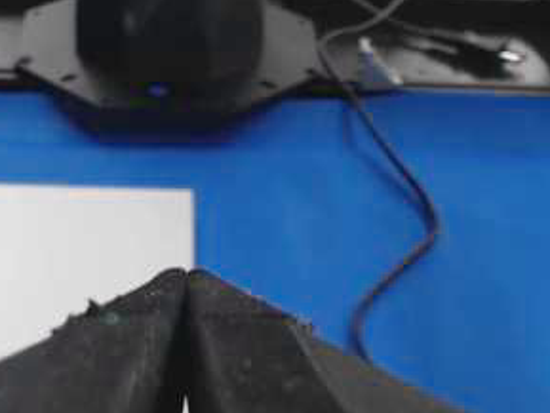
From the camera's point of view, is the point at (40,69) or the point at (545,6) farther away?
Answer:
The point at (545,6) is farther.
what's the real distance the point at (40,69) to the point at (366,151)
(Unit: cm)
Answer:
It's about 17.0 cm.
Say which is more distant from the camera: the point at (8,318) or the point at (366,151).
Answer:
The point at (366,151) is deeper.
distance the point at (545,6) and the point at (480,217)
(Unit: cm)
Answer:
~22.1 cm
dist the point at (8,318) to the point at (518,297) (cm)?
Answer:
approx 20.8 cm
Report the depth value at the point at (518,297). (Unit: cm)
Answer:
It's about 50.8 cm away.
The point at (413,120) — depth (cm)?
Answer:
Depth: 64.8 cm.
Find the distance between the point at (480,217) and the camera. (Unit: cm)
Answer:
Its depth is about 56.5 cm.
